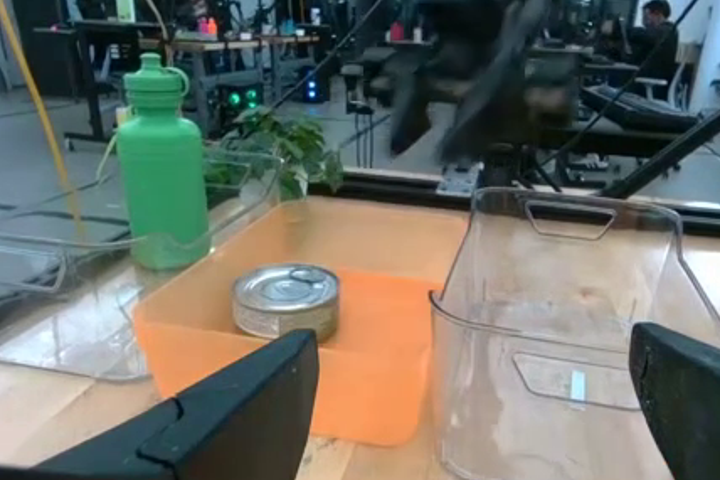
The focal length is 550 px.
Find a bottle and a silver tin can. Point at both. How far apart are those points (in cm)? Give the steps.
Bottle: pixel (160, 147), depth ≈ 48.3 cm
Silver tin can: pixel (288, 292), depth ≈ 43.3 cm
Offset in the image plane ≈ 17.8 cm
Depth offset = 48.3 - 43.3 = 5.0 cm
Total distance = √(offset in the image plane² + depth offset²) = √(17.8² + 5.0²) = 18.5 cm
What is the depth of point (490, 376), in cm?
31.2
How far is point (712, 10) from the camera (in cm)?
361.0
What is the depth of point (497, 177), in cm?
74.6
